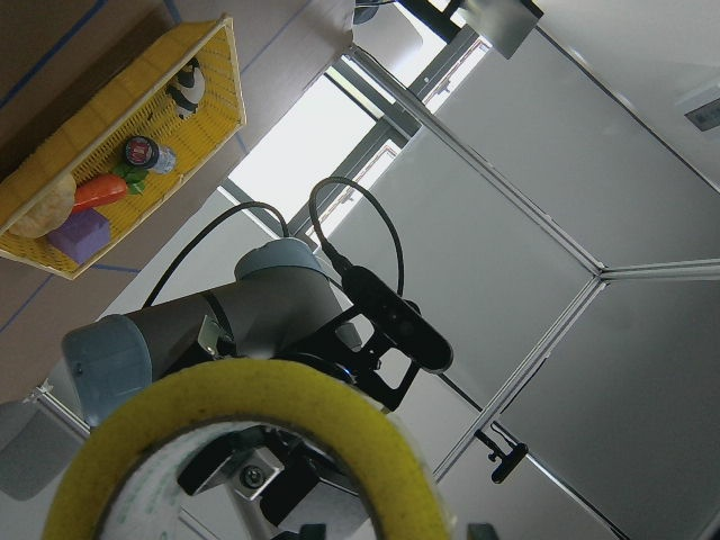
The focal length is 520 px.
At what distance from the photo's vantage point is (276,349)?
419mm

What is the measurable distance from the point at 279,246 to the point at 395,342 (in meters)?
0.174

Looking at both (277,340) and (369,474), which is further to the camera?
(277,340)

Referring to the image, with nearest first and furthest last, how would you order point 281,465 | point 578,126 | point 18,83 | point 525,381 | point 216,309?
point 281,465, point 216,309, point 18,83, point 525,381, point 578,126

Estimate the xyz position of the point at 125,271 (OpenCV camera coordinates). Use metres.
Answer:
(-0.545, -0.001, 1.213)

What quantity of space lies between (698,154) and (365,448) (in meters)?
3.098

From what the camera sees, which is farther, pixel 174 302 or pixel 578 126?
pixel 578 126

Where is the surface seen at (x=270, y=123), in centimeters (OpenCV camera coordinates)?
(-22.3, -37.2, 130.1)

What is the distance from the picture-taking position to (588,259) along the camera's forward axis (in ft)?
4.503

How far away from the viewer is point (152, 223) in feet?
3.676

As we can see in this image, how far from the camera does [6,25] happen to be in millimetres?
464

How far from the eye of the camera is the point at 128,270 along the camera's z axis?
1.229 metres

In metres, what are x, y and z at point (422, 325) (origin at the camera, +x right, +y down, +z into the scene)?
(0.038, 0.033, 0.318)

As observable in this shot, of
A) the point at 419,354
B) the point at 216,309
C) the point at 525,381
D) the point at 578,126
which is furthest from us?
the point at 578,126

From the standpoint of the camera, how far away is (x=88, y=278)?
1.060 meters

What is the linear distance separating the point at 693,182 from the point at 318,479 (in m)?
3.141

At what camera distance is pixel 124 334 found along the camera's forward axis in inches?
14.65

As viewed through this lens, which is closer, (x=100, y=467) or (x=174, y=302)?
(x=100, y=467)

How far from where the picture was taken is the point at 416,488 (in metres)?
0.124

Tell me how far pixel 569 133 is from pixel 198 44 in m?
2.484

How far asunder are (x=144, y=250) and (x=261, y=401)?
1.182 metres

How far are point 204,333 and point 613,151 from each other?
2.918m

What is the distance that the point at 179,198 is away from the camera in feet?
3.770
